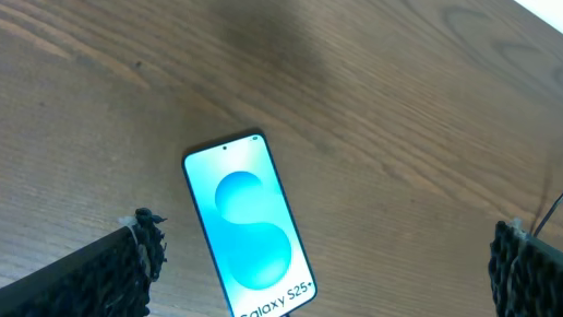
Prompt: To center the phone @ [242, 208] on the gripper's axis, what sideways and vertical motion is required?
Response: 2.9 inches to the left, then 5.1 inches down

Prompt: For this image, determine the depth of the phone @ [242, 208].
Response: 11.9 inches

